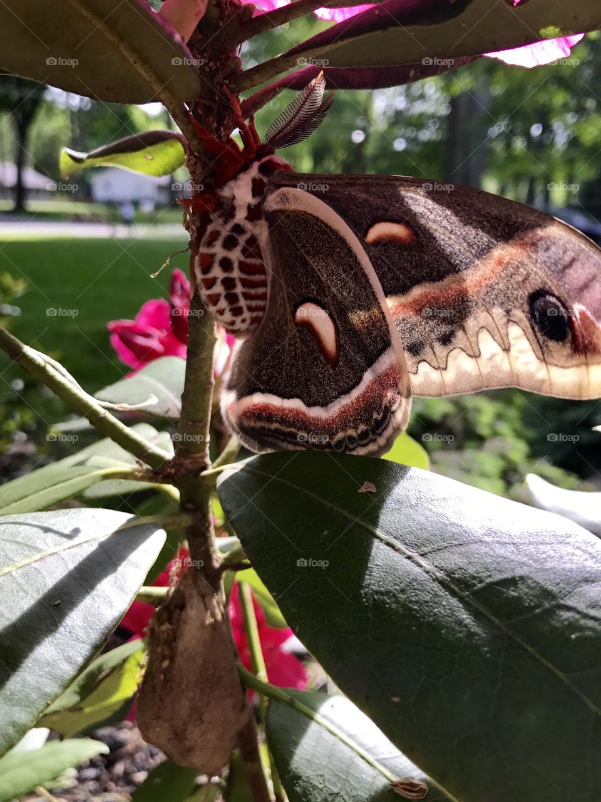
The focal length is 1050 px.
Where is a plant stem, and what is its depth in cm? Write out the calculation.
Pixel: (197, 440)
Edge pixels: (197, 292), (214, 586)
Size in pixels = √((214 − 197)² + (586 − 292)²) = 294 px
Actual size ≈ 7.4 cm
Depth = focal length × actual size ÷ size in pixels = 1050 × 7.4 ÷ 294 = 26.4 cm
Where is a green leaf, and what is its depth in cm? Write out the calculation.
Pixel: (131, 155)
Edge pixels: (60, 163), (183, 148)
Size in pixels = √((183 − 60)² + (163 − 148)²) = 124 px
Actual size ≈ 3.5 cm
Depth = focal length × actual size ÷ size in pixels = 1050 × 3.5 ÷ 124 = 29.6 cm
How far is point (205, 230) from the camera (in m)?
0.261
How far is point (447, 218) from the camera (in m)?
0.269
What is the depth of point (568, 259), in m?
0.263
